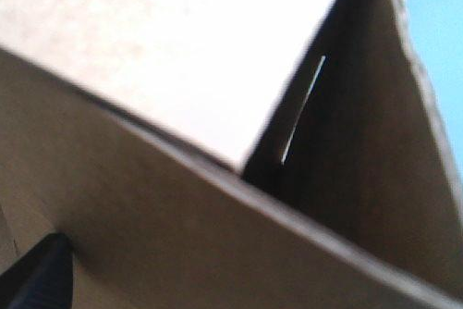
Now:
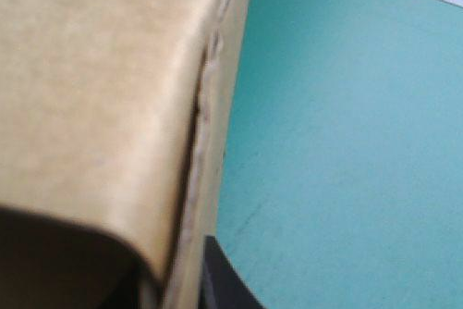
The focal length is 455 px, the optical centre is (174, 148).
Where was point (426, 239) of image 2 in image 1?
out of view
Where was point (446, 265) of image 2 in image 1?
out of view
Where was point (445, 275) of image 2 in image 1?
out of view
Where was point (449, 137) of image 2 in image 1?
out of view
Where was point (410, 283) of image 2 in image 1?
out of view
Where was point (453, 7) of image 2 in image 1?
out of view
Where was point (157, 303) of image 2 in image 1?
on the gripper
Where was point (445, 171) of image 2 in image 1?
out of view
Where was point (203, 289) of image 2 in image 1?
on the gripper
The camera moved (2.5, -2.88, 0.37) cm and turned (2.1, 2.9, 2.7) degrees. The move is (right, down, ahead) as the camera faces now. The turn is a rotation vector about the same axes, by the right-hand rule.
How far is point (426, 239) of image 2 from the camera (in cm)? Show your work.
Same point in image 1: out of view, so can't triangulate
Depth ≈ 26.7 cm
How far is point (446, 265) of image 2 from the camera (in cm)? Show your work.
Same point in image 1: out of view, so can't triangulate
Depth ≈ 25.7 cm
